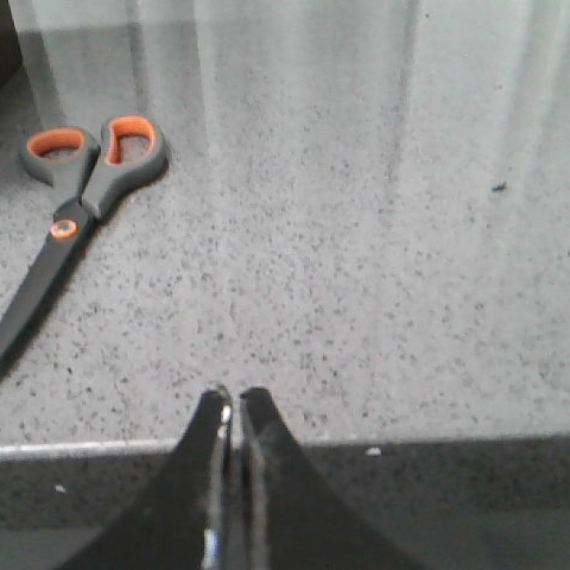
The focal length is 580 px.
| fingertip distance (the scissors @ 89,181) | 19.3 centimetres |
